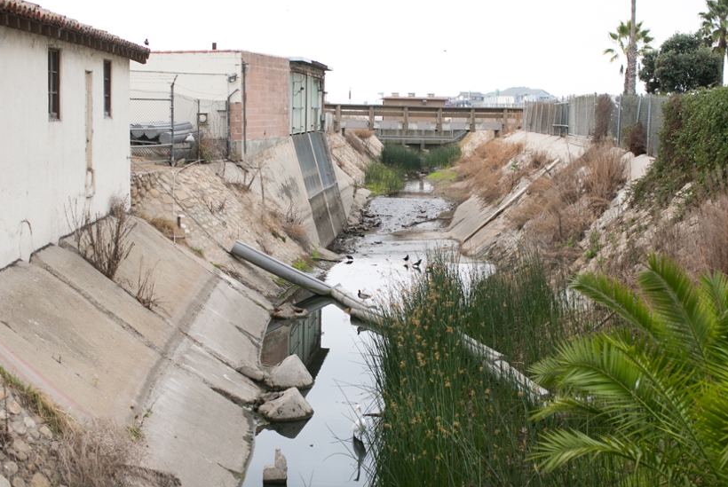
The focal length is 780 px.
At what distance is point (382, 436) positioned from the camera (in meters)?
6.63

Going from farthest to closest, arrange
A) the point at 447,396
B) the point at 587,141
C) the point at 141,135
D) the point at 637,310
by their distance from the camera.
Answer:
the point at 587,141 → the point at 141,135 → the point at 447,396 → the point at 637,310

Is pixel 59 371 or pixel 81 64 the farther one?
pixel 81 64

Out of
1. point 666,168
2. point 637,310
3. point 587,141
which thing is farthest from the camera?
point 587,141

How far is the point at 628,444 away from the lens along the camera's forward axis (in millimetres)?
5053

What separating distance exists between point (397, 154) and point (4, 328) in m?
39.5

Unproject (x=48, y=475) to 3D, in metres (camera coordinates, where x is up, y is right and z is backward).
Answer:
(-1.68, -2.29, -5.66)

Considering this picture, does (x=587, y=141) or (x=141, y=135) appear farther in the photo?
(x=587, y=141)

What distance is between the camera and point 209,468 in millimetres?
7637

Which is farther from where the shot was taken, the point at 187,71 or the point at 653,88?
the point at 653,88

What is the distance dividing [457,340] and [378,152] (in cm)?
4045

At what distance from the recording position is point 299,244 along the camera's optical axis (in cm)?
1983

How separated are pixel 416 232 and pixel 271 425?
1619 cm

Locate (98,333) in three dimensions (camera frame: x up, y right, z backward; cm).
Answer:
(-102, -302, -889)

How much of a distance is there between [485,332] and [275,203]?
11.9 metres

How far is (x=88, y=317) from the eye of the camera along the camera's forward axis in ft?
29.7

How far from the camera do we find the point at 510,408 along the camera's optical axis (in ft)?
21.9

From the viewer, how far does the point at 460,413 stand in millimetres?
6831

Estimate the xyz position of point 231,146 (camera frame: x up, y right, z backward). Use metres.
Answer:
(2.51, -3.44, -20.21)

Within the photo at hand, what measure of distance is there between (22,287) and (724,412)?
7088 mm

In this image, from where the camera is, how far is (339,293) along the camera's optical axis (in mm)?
15387

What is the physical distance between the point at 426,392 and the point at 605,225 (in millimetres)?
9564

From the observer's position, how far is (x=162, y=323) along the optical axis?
10.6m
